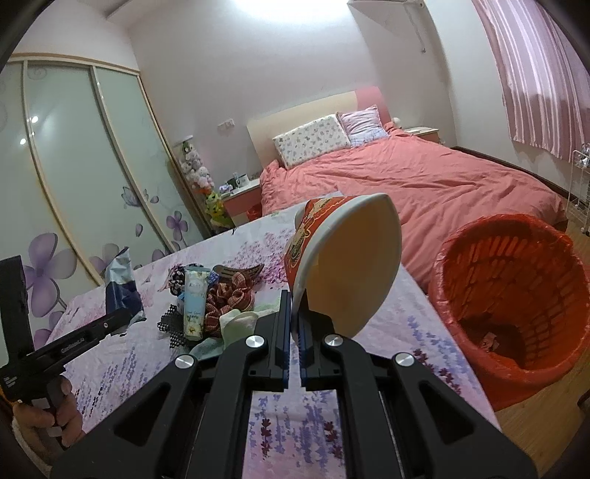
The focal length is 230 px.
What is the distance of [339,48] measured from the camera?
5.644 feet

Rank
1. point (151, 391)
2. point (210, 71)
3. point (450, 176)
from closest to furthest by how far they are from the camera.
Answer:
point (151, 391) → point (450, 176) → point (210, 71)

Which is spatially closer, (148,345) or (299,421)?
(299,421)

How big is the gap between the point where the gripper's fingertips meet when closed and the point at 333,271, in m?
0.04

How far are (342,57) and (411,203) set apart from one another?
1983 millimetres

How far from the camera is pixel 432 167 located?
1.09m

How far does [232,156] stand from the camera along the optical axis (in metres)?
2.17

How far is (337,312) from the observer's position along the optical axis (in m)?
0.14

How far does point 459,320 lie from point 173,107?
2668 mm

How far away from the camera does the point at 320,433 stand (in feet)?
0.45

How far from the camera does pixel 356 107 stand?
1.98m

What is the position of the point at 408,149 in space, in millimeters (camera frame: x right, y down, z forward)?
(841, -676, 1459)

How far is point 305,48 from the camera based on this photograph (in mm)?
1706

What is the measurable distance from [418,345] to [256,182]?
2050 millimetres

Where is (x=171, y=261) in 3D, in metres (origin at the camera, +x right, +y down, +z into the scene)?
(-0.325, 0.058, 0.529)

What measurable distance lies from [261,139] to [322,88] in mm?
833

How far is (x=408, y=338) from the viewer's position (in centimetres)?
18.2

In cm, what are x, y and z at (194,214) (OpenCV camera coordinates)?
(-108.6, -27.0, 227.1)

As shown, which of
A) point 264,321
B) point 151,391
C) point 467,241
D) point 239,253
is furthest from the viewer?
point 239,253

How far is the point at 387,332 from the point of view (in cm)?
19.7

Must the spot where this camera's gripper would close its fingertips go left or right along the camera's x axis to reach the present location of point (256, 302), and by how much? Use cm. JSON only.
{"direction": "left", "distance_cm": 5.6}

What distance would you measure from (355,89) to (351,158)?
1001mm

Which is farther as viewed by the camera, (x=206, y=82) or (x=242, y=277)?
(x=206, y=82)

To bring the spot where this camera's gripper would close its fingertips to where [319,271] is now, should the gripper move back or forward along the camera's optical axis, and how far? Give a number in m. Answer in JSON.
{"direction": "forward", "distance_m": 0.021}

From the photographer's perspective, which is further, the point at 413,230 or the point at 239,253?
the point at 413,230

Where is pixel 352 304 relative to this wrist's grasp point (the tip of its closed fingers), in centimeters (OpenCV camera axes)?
(3.8, 0.8, 1.8)

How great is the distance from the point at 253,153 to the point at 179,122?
35.21 inches
